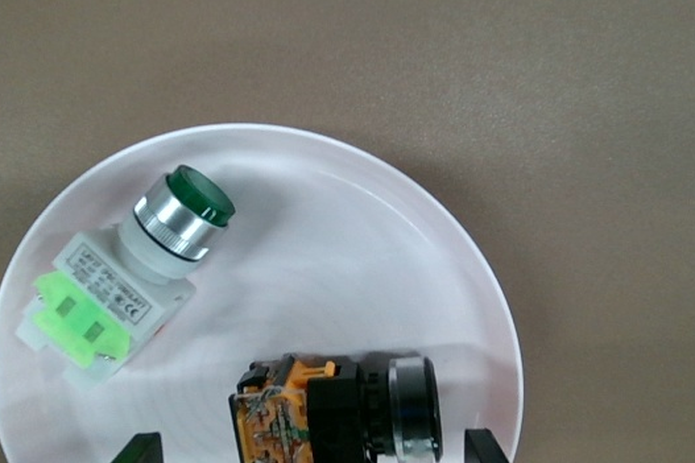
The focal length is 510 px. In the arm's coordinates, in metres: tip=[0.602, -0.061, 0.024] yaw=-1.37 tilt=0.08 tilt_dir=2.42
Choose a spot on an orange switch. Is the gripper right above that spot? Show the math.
Orange switch: at (332, 418)
Where the gripper would land: (313, 439)
Gap right in the picture ≈ 0.006 m
Gap up in the picture ≈ 0.007 m
Picture right, in the arm's axes = (cos(yaw), sin(yaw)) = (cos(-1.37), sin(-1.37)) = (0.199, -0.980)
Picture up, in the arm's axes = (-sin(yaw), cos(yaw)) = (0.980, 0.199)
Move = gap right · picture right + gap up · picture up = 0.006 · (0.199, -0.980) + 0.007 · (0.980, 0.199) = (0.008, -0.004) m
Target = tip + move = (0.602, -0.061) + (0.008, -0.004) = (0.610, -0.065) m
Distance to move = √(0.008² + (-0.004)²) = 0.009 m
Lined up (within 0.02 m)? 0.009 < 0.02, so yes
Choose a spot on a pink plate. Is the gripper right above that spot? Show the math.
Pink plate: at (476, 277)
Where the gripper would land: (313, 439)
Gap right in the picture ≈ 0.054 m
Gap up in the picture ≈ 0.049 m
Picture right, in the arm's axes = (cos(yaw), sin(yaw)) = (cos(-1.37), sin(-1.37)) = (0.199, -0.980)
Picture up, in the arm's axes = (-sin(yaw), cos(yaw)) = (0.980, 0.199)
Move = gap right · picture right + gap up · picture up = 0.054 · (0.199, -0.980) + 0.049 · (0.980, 0.199) = (0.059, -0.043) m
Target = tip + move = (0.602, -0.061) + (0.059, -0.043) = (0.661, -0.104) m
Distance to move = √(0.059² + (-0.043)²) = 0.073 m
Lined up (within 0.02 m)? 0.073 ≥ 0.02, so no
